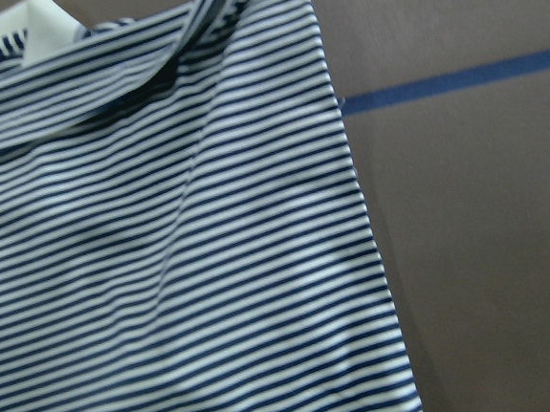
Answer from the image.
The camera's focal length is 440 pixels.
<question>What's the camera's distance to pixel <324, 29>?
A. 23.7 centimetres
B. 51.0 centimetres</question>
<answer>A.</answer>
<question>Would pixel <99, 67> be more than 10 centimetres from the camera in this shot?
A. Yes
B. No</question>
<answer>A.</answer>
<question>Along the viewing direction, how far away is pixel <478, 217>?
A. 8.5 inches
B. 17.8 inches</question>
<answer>A.</answer>
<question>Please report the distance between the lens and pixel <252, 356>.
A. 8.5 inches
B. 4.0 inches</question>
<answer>A.</answer>
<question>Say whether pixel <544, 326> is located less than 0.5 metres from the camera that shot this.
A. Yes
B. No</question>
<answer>A.</answer>
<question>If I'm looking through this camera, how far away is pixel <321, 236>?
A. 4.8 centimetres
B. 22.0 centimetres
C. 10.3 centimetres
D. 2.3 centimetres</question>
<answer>B.</answer>
